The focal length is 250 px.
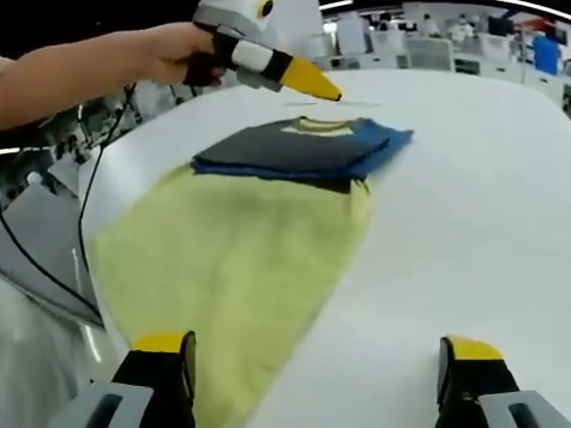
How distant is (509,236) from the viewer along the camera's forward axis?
5.36 inches

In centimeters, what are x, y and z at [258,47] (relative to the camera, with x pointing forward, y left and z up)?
(17.6, 2.5, 13.6)

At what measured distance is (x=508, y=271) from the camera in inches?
4.59

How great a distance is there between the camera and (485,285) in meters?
0.12

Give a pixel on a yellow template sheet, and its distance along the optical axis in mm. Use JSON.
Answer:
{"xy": [227, 271], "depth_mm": 190}

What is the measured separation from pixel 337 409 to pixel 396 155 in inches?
10.41

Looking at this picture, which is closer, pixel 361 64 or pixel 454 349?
pixel 454 349

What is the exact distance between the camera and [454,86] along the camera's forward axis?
523mm

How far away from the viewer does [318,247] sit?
0.608 feet

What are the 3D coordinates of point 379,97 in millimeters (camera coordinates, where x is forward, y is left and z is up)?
(507, -209, 266)

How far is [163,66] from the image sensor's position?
196 mm

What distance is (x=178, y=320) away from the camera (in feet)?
0.53

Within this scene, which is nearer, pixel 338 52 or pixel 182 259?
pixel 182 259

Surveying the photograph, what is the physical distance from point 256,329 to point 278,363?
28 millimetres

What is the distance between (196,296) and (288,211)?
0.11 meters

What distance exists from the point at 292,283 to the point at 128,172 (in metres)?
0.57

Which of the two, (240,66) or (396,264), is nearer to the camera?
(396,264)

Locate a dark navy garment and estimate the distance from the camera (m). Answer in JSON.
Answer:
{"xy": [300, 146], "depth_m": 0.335}

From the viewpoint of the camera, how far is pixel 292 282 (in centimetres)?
16.6
